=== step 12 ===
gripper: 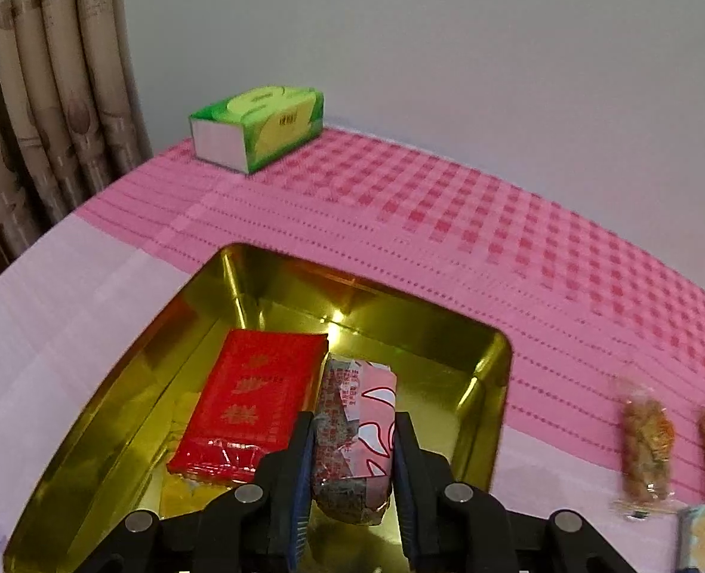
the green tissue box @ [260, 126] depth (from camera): 35.0 cm.
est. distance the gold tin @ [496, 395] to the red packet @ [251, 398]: 11.9 cm.
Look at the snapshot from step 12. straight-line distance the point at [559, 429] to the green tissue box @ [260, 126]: 37.4 cm.
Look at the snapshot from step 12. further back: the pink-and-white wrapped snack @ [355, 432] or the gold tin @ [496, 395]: The gold tin.
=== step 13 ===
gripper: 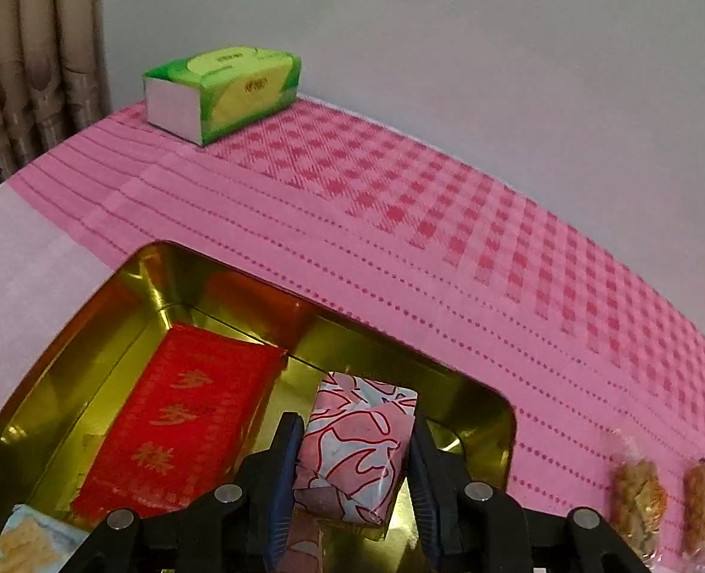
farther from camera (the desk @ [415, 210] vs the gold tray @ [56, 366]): The desk.
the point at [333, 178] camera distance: 29.0 cm.
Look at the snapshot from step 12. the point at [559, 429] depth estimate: 19.3 cm.
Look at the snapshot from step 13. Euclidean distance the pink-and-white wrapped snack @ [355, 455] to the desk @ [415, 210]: 22.1 cm.
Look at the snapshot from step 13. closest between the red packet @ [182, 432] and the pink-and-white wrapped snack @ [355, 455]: The pink-and-white wrapped snack.
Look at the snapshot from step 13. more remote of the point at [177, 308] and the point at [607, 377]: The point at [607, 377].
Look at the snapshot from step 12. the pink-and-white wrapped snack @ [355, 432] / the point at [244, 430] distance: 7.4 cm.
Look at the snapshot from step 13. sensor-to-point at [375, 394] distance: 11.1 cm.
